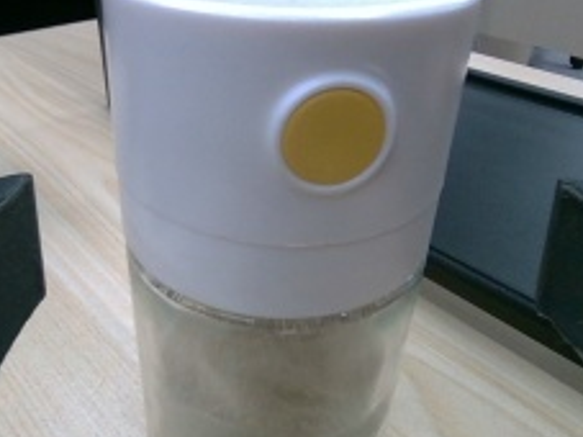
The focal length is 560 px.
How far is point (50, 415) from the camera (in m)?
0.176
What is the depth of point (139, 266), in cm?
10.6
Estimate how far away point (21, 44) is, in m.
0.490
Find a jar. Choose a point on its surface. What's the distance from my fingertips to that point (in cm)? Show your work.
Where the fingertips would meet: pixel (279, 191), depth: about 11.2 cm
Jar: pixel (283, 199), depth: about 8.4 cm
Forward = object depth - fingertip depth = 8.4 - 11.2 = -2.8 cm
Right of the fingertips: about -0.2 cm
Down from the fingertips: about -0.1 cm
Distance = sqrt(forward^2 + right^2 + down^2) = sqrt((-2.8)^2 + (-0.2)^2 + (-0.1)^2) = 2.8 cm
